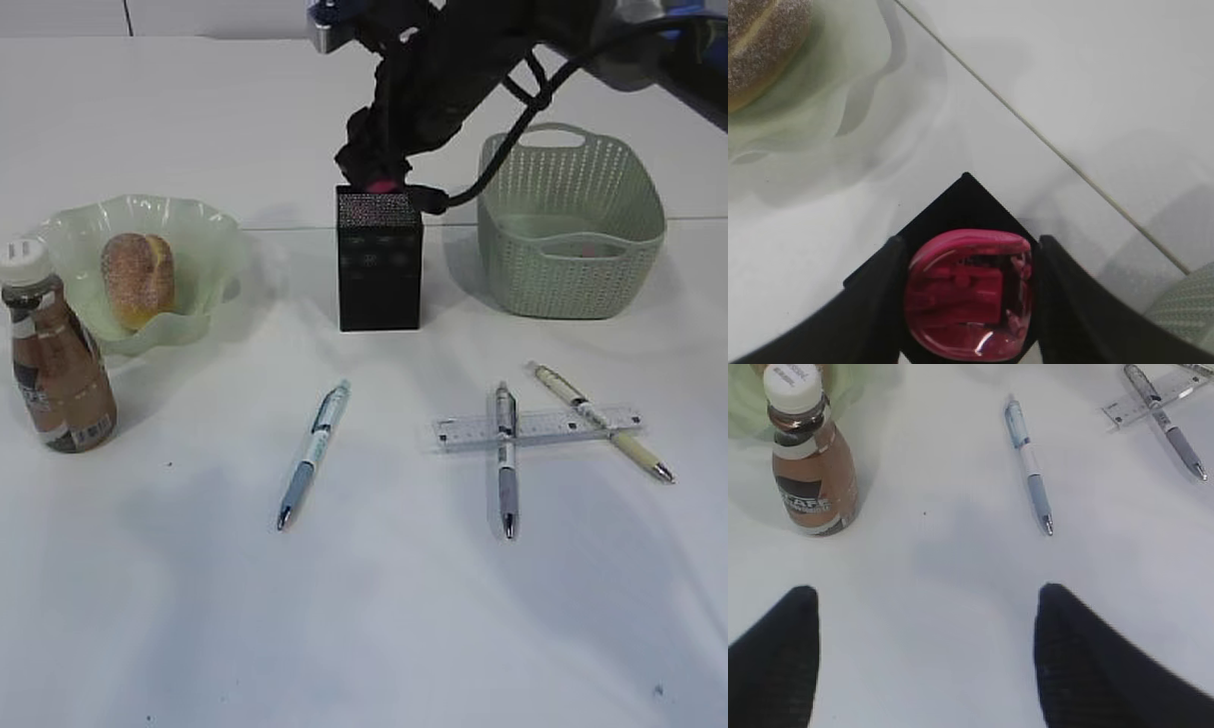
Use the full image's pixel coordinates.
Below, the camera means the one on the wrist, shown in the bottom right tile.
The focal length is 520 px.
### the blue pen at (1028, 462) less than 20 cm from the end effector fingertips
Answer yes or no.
no

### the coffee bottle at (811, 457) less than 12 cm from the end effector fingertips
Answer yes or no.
no

